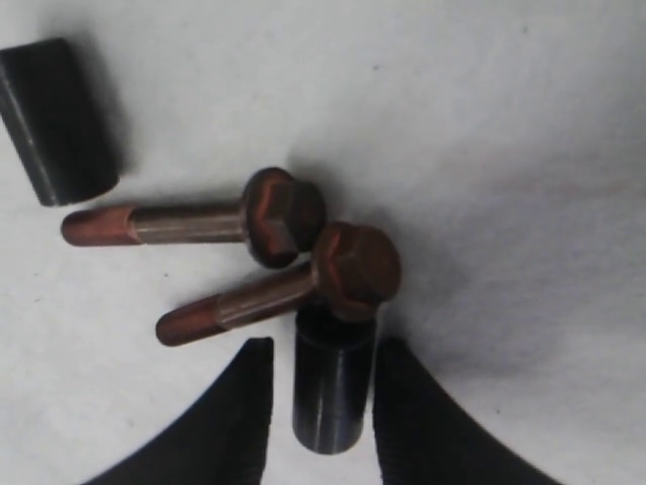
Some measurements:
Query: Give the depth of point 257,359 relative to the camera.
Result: Roughly 103 mm
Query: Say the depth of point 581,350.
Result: Roughly 99 mm
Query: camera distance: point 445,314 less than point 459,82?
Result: No
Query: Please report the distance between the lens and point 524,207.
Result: Roughly 91 mm
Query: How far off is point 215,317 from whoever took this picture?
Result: Roughly 118 mm
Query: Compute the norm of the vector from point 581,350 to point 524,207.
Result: Roughly 32 mm
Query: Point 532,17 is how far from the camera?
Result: Roughly 77 mm
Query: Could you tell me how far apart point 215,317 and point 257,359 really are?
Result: Roughly 20 mm
